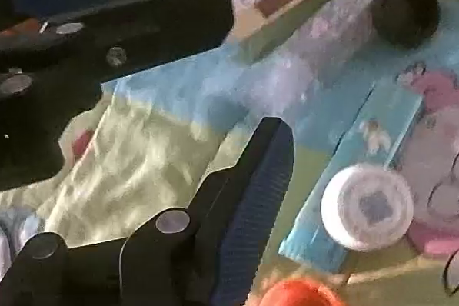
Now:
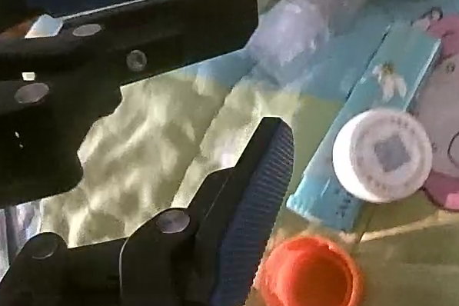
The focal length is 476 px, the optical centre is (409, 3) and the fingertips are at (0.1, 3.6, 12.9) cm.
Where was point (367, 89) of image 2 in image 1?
[353, 144]
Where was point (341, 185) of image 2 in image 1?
[329, 234]
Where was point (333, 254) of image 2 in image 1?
[321, 295]
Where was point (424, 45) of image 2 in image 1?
[407, 102]
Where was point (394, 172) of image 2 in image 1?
[378, 224]
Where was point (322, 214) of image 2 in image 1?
[312, 258]
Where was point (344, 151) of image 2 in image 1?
[332, 203]
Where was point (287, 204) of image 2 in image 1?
[279, 248]
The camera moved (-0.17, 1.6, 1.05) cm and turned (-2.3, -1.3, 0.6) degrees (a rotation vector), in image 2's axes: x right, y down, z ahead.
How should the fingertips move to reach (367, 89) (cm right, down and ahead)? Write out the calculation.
In image 1: (353, 144)
Lens distortion: too large to triangulate
Depth: about 16.5 cm
Right of the camera = (x - centre x) * depth / focal length = (367 - 409) * 16.5 / 476 = -1.5 cm
Down from the camera = (y - centre y) * depth / focal length = (89 - 3) * 16.5 / 476 = 3.0 cm
Offset = (right, down, depth) - fingertips = (-1.5, 3.0, 16.5) - (0.1, 3.6, 12.9) = (-1.6, -0.6, 3.6) cm
Between the fingers? no
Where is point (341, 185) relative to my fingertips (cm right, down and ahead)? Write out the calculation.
In image 1: (329, 234)
Lens distortion: too large to triangulate
Depth: about 14.3 cm
Right of the camera: about -2.2 cm
Down from the camera: about 5.8 cm
Offset = (right, down, depth) - fingertips = (-2.2, 5.8, 14.3) - (0.1, 3.6, 12.9) = (-2.3, 2.2, 1.4) cm
Between the fingers? no
